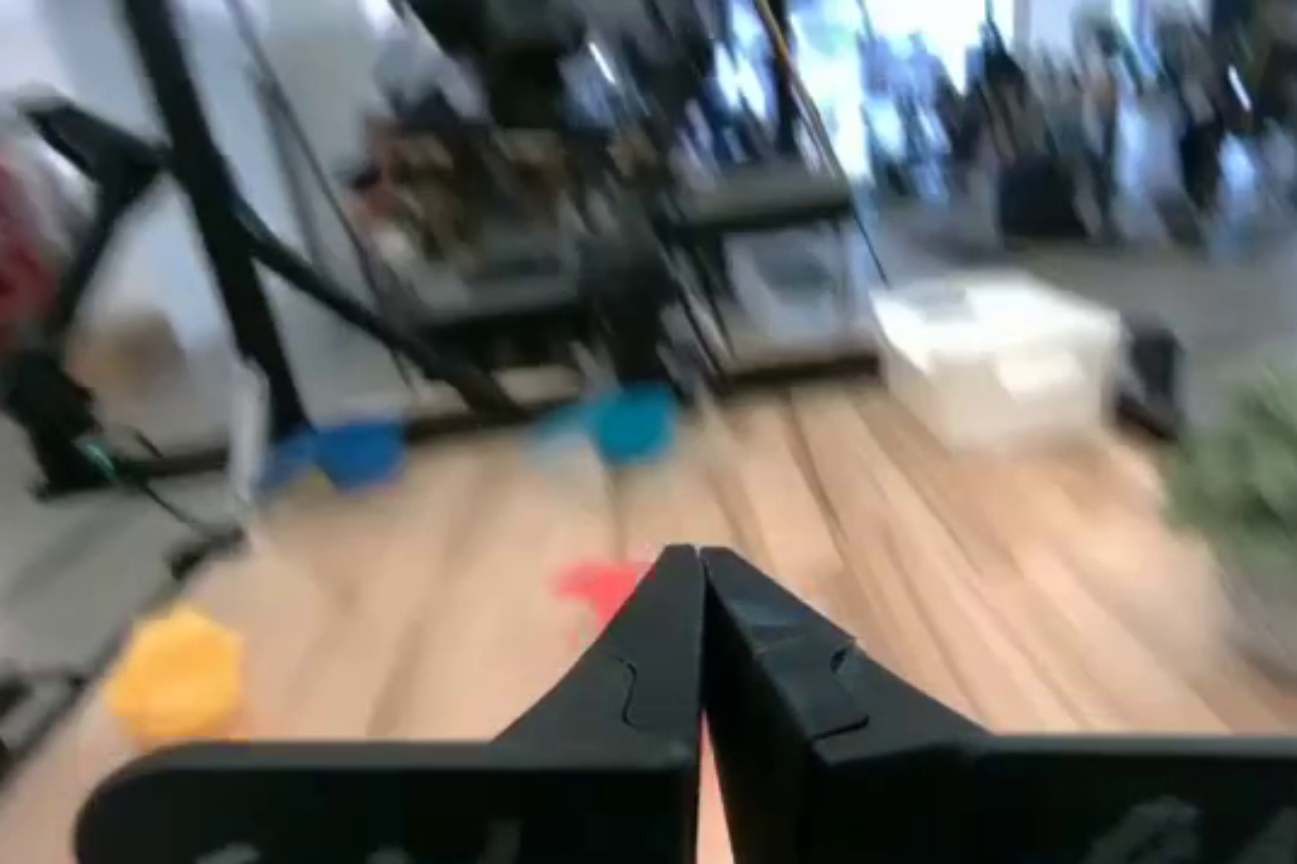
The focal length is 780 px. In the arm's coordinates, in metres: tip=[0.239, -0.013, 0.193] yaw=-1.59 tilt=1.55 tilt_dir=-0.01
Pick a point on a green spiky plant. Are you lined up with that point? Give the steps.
Green spiky plant: pixel (1290, 480)
Where the gripper would land if lowered straight down: below the image
Gap right in the image ≈ 0.233 m
Gap up in the image ≈ 0.179 m
Image right, in the arm's axes = (cos(yaw), sin(yaw)) = (cos(-1.59), sin(-1.59)) = (-0.019, -1.000)
Image up, in the arm's axes = (-sin(yaw), cos(yaw)) = (1.000, -0.019)
Move = gap right · image right + gap up · image up = 0.233 · (-0.019, -1.000) + 0.179 · (1.000, -0.019) = (0.175, -0.236) m
Goal = tip + move = (0.239, -0.013) + (0.175, -0.236) = (0.414, -0.249) m
Length of the move = √(0.175² + (-0.236)²) = 0.294 m
Lined up (within 0.02 m)? 0.294 ≥ 0.02, so no
